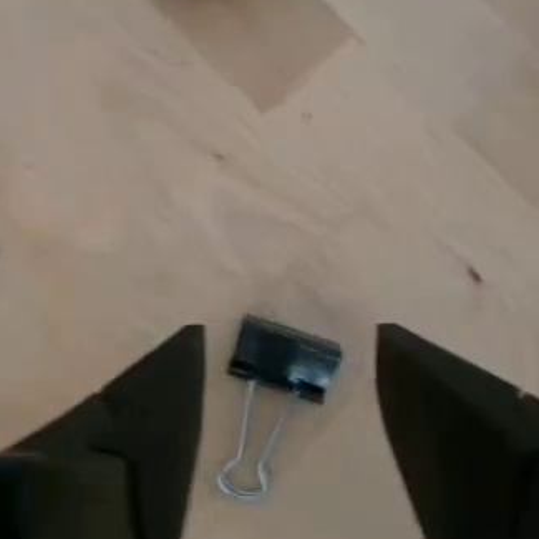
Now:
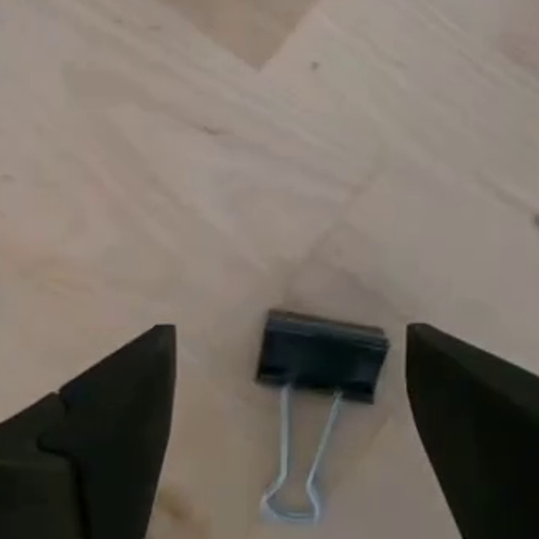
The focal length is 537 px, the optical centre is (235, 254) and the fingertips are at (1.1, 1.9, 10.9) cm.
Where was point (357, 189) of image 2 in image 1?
[334, 226]
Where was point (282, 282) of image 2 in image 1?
[258, 293]
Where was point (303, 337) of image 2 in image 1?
[274, 341]
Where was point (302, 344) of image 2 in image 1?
[271, 347]
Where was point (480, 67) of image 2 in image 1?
[443, 145]
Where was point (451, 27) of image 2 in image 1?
[424, 109]
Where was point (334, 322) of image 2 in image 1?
[298, 332]
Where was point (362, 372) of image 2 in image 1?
[316, 377]
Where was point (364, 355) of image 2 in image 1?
[320, 363]
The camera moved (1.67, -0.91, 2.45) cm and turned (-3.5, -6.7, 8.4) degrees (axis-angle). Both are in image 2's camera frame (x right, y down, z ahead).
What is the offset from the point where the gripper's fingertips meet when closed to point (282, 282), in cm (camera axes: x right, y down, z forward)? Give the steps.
In image 1: (258, 293)
Lens distortion: small
With the camera's turn undone = (258, 293) rotated by (3.5, 6.7, -8.4) degrees = (324, 252)
Disparity in x = 324 - 282 = 42 px
Pixels from centre = 324 - 235 = 89 px
Depth = (focal length × move right - pixels from centre × move ahead) / disparity = (537 × 1.67 - 89 × 2.45) / 42 = (896.79 - 218.05) / 42 = 678.74 / 42 = 16.2 cm
Right of the camera = (x - centre x) × depth / focal length = (282 - 235) × 16.2 / 537 = 1.4 cm
Down from the camera = (y - centre y) × depth / focal length = (282 - 254) × 16.2 / 537 = 0.8 cm
From the fingertips = (right, down, depth) - fingertips = (1.4, 0.8, 16.2) - (1.1, 1.9, 10.9) = (0.3, -1.1, 5.3) cm
Would closing now pinch that exact spot? no
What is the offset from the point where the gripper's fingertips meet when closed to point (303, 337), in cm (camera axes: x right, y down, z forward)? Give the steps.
In image 1: (274, 341)
Lens distortion: small
With the camera's turn undone = (274, 341) rotated by (3.5, 6.7, -8.4) degrees = (347, 298)
Disparity in x = 347 - 303 = 44 px
Pixels from centre = 347 - 235 = 112 px
Depth = (focal length × move right - pixels from centre × move ahead) / disparity = (537 × 1.67 - 112 × 2.45) / 44 = (896.79 - 274.4) / 44 = 622.39 / 44 = 14.1 cm
Right of the camera = (x - centre x) × depth / focal length = (303 - 235) × 14.1 / 537 = 1.8 cm
Down from the camera = (y - centre y) × depth / focal length = (337 - 254) × 14.1 / 537 = 2.2 cm
From the fingertips = (right, down, depth) - fingertips = (1.8, 2.2, 14.1) - (1.1, 1.9, 10.9) = (0.7, 0.3, 3.2) cm
Would closing now pinch that exact spot? no
